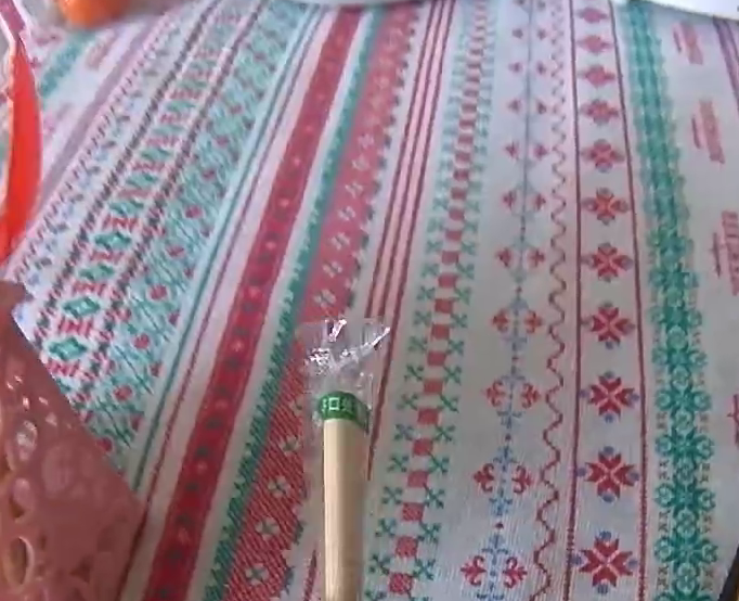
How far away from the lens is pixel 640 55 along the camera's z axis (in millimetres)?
364

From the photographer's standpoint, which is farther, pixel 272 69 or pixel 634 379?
pixel 272 69

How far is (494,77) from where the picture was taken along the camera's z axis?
36.2cm

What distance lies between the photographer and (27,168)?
0.138 meters

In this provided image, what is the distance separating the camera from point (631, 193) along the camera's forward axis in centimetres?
30.3

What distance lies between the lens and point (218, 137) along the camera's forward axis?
35.6 centimetres

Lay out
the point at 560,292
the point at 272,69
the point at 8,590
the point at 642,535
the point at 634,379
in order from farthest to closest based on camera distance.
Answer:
1. the point at 272,69
2. the point at 560,292
3. the point at 634,379
4. the point at 642,535
5. the point at 8,590

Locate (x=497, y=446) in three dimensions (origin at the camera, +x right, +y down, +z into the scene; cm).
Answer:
(3.9, 4.4, 23.9)

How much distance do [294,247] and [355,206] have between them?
31 millimetres

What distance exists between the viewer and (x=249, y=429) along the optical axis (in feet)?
0.836

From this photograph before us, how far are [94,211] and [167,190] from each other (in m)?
0.033

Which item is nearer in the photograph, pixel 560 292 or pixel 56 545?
pixel 56 545

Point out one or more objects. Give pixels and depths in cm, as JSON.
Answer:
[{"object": "tablecloth", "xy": [664, 333], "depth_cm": 26.0}]

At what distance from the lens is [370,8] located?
41.5 cm

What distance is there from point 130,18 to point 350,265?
10.09 inches

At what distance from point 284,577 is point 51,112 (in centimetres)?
28.8

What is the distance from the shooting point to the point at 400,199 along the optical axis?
12.40 inches

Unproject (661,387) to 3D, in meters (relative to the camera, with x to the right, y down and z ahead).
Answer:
(0.094, 0.026, 0.246)
